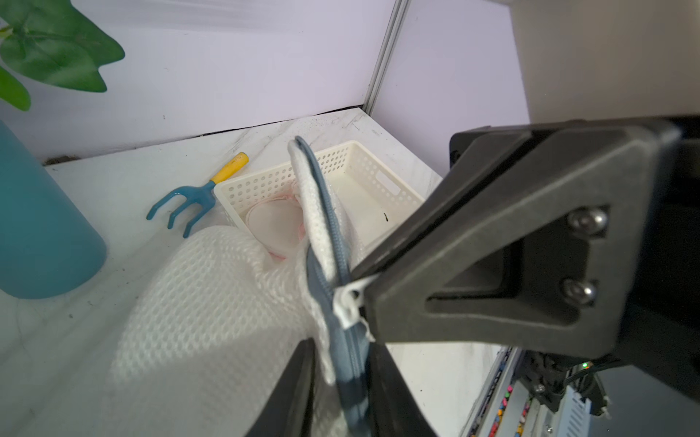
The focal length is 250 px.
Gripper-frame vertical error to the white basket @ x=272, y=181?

The gripper should go 2.7 in down.

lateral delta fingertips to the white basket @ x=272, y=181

That's 5.3 in left.

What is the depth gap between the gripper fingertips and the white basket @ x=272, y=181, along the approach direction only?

Looks like 15.0 in.

